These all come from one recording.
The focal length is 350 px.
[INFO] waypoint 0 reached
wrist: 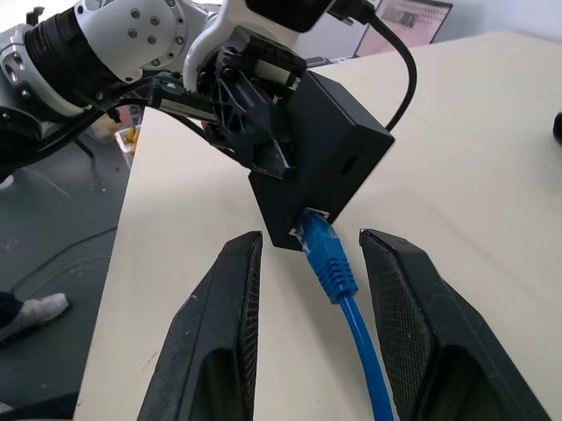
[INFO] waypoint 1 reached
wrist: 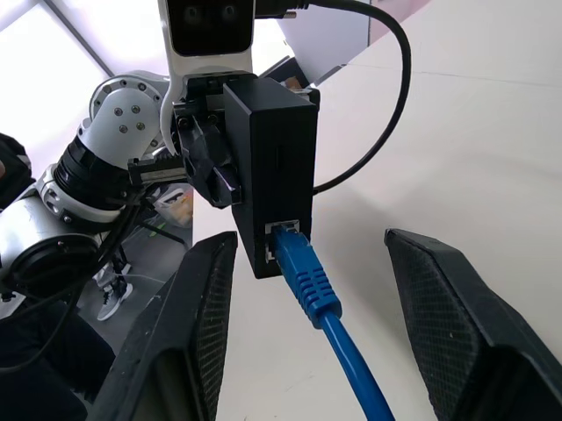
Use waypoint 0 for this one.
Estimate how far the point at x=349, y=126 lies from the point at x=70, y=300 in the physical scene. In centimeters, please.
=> Around 115.4 cm.
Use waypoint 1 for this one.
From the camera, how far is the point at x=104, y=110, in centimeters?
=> It's about 21.9 cm away.
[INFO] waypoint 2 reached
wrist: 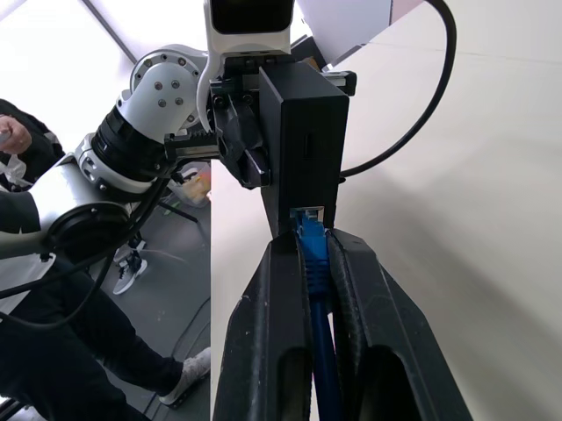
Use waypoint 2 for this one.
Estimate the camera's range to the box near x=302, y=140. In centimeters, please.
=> Its depth is about 9.9 cm.
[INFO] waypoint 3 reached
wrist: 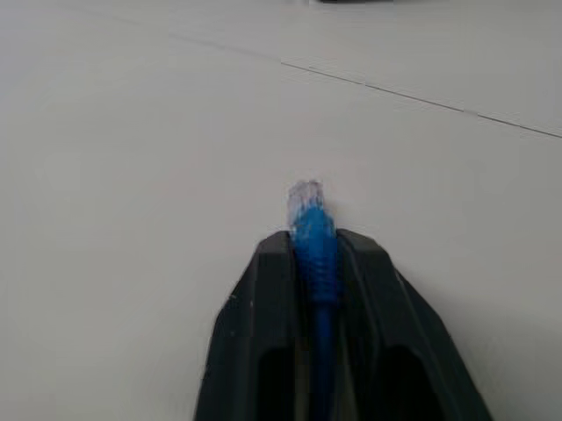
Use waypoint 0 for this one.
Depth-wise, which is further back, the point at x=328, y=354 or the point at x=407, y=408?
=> Looks like the point at x=328, y=354.
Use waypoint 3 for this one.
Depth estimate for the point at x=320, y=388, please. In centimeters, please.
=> Maybe 7.3 cm.
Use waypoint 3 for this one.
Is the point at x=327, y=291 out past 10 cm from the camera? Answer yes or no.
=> No.
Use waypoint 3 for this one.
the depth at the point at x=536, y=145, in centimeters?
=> Close to 14.6 cm.
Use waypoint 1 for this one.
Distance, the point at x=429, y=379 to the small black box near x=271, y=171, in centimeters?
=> That's roughly 6.8 cm.
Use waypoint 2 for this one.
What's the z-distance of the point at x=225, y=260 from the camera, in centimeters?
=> I'd say 34.4 cm.
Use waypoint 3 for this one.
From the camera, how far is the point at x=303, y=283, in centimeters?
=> Depth: 8.2 cm.
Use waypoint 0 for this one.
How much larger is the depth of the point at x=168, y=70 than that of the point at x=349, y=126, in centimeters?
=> 13.2 cm.
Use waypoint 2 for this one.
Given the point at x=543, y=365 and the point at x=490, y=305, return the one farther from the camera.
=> The point at x=490, y=305 is the more distant one.
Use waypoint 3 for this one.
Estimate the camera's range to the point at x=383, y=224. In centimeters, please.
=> Depth: 11.7 cm.
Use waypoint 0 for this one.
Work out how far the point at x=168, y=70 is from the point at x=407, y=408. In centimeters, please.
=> I get 23.9 cm.
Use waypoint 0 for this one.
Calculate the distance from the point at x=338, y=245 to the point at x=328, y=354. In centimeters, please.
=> The distance is about 13.0 cm.
